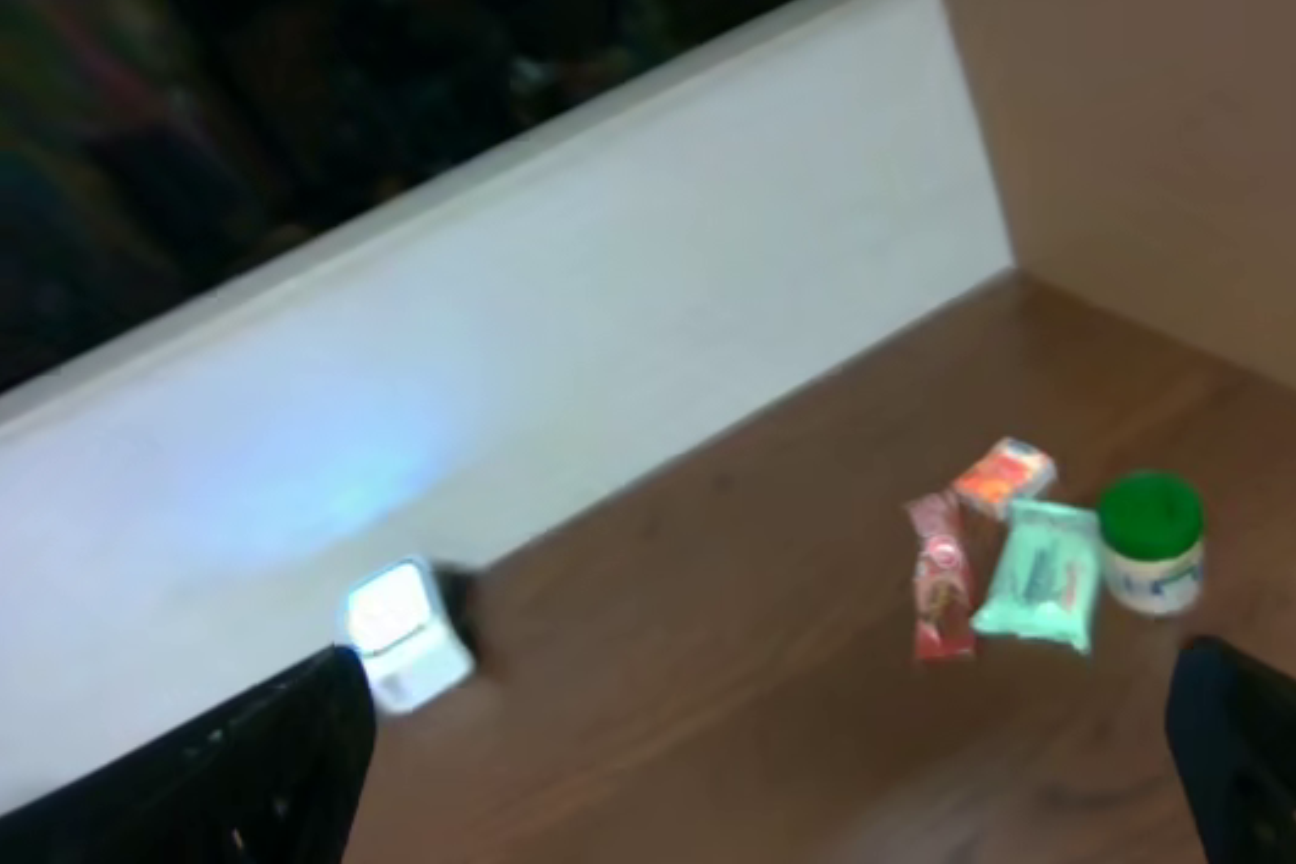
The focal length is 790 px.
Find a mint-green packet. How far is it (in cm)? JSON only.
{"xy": [1043, 594], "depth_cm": 58.5}
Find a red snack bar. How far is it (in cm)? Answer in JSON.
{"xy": [945, 582], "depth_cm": 63.8}
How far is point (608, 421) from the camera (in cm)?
86.2
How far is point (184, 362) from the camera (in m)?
0.68
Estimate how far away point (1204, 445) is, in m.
0.67
